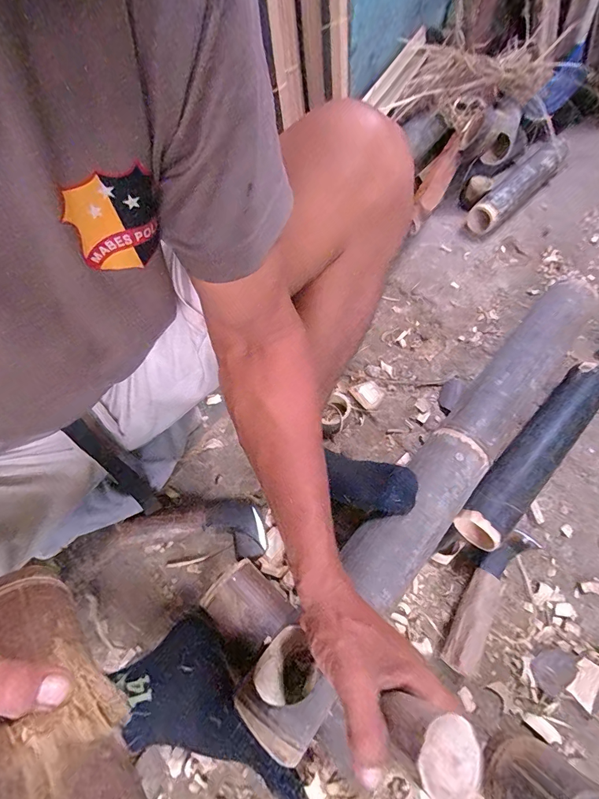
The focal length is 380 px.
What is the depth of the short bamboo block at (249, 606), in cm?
50.1
